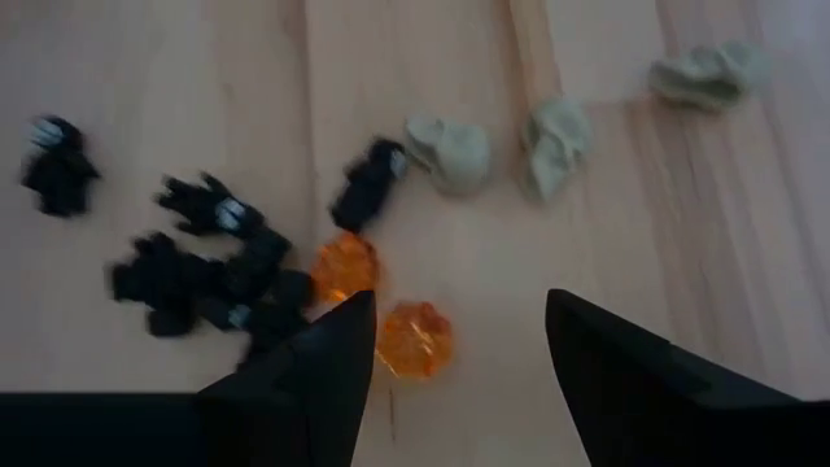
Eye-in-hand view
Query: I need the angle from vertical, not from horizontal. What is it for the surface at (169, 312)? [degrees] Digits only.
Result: 76
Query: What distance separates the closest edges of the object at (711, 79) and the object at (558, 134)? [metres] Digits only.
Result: 0.03
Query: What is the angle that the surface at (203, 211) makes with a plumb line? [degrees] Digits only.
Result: 81
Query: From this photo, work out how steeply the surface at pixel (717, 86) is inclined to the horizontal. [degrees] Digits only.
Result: 71
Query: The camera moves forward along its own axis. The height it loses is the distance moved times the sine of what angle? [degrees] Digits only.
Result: 76
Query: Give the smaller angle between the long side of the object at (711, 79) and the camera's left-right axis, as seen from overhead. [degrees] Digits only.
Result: 3
